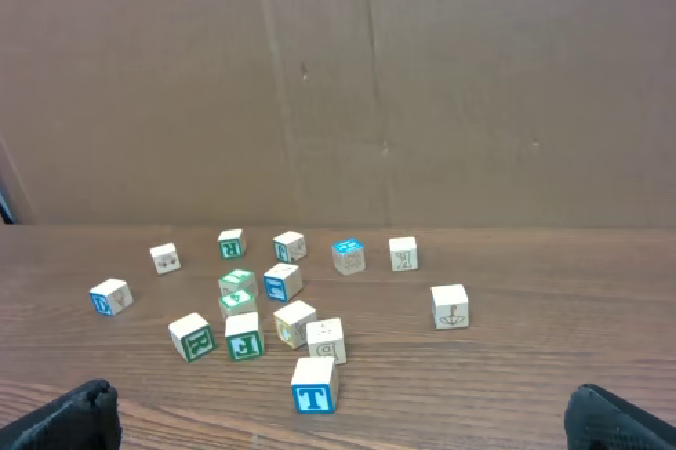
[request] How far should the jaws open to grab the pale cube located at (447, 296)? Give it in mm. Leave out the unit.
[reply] 32
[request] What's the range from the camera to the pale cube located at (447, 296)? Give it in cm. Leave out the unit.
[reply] 41.1
